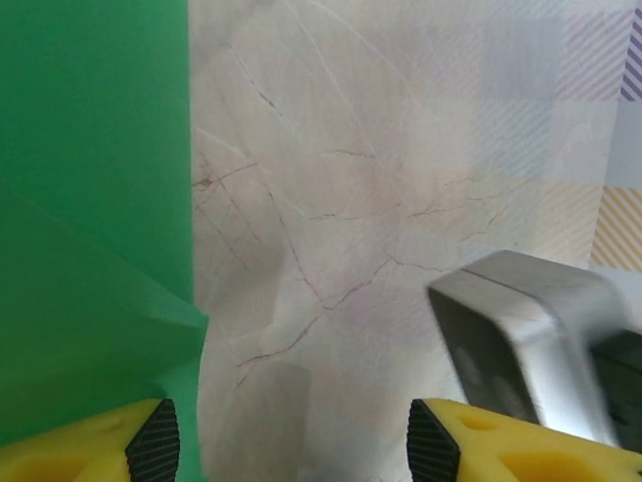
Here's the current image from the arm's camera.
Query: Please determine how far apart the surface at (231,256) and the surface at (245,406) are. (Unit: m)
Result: 0.039 m
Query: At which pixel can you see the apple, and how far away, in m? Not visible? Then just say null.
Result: null
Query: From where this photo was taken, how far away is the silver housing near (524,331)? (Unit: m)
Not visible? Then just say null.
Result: 0.090 m
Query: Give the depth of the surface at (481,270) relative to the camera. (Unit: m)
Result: 0.117 m
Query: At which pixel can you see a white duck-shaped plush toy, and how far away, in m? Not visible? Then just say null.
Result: null
